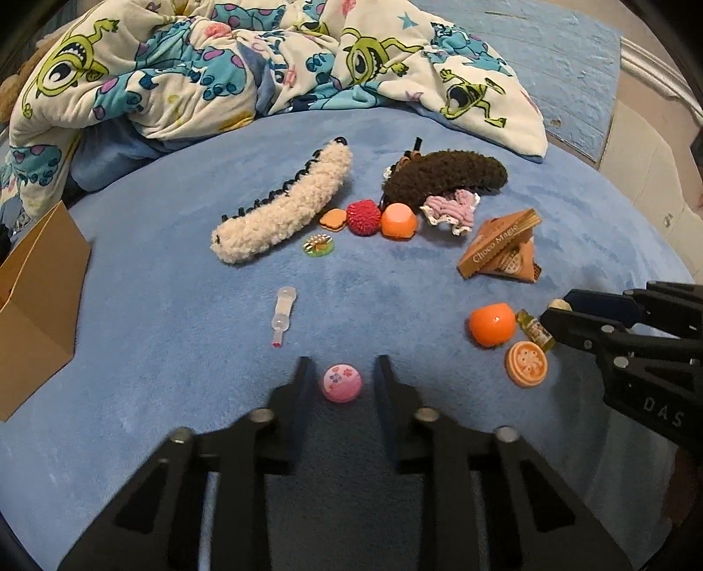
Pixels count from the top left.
### which is nearer, the blue plush cover @ (176, 350) or point (294, 162)
The blue plush cover @ (176, 350) is closest.

### which is nearer, the round pink flower-printed token @ (342, 383) or the blue plush bedcover @ (176, 273)
The round pink flower-printed token is closest.

### which is nearer, point (448, 204) or point (279, 94)
Point (448, 204) is closest.

### which is nearer, point (290, 79) or point (237, 254)
Point (237, 254) is closest.

### which is nearer, point (435, 246) or point (527, 153)
Point (435, 246) is closest.

